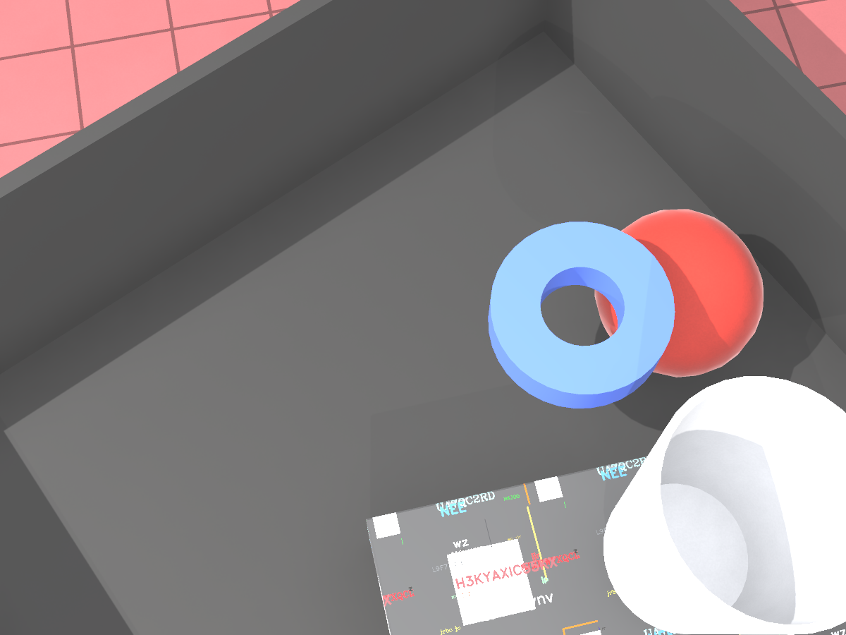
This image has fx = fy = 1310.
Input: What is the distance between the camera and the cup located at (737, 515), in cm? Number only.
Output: 50.3
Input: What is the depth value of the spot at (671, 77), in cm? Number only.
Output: 56.9
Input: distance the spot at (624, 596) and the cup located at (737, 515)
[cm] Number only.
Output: 5.8
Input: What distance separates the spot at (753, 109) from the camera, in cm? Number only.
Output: 52.8
